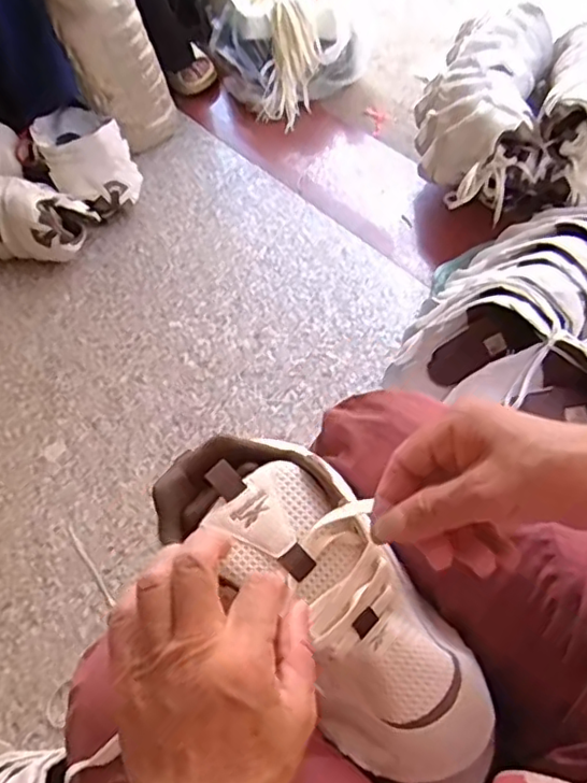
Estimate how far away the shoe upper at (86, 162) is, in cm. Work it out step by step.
Edges: (59, 110), (117, 212)
True span: about 23.0 cm
Apparent span = sqrt((117 - 59)^2 + (212 - 110)^2) = 117 px
Focal length: about 640 px
Depth = focal length * true span / apparent span = 640 * 23.0 / 117 = 125.8 cm
